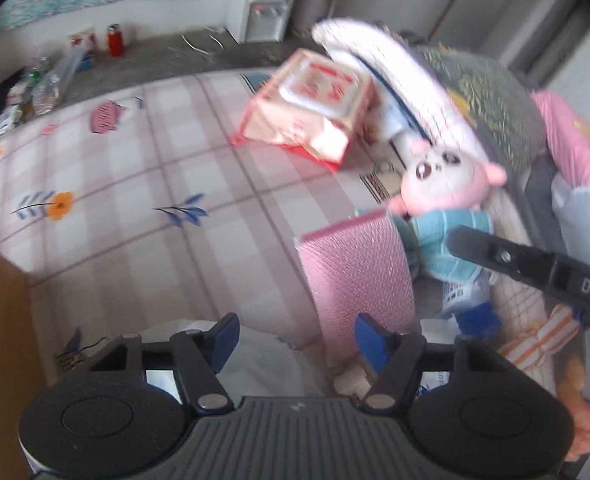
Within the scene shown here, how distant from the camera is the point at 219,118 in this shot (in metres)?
0.315

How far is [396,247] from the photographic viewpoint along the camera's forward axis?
0.709ft

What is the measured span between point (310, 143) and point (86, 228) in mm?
245

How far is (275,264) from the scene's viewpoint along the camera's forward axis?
9.86 inches

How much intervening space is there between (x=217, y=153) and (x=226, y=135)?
29 mm

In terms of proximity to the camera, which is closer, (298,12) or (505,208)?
(505,208)

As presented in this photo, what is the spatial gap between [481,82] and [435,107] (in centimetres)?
16.6

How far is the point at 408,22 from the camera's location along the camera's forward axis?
4.913 ft

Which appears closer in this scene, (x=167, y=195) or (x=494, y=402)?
(x=494, y=402)

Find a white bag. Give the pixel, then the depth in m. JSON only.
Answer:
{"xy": [256, 366], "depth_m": 0.146}

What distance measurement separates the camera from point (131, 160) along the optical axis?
268 mm

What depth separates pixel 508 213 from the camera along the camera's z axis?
0.268 metres

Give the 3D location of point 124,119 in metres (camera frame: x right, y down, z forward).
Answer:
(-0.214, -0.155, 0.290)

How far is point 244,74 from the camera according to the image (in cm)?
36.2

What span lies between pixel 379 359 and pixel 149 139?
0.317m

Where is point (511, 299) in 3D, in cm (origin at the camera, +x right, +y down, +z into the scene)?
(24.3, 6.4, 24.7)

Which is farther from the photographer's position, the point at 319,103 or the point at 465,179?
the point at 319,103

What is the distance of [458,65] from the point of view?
0.354m
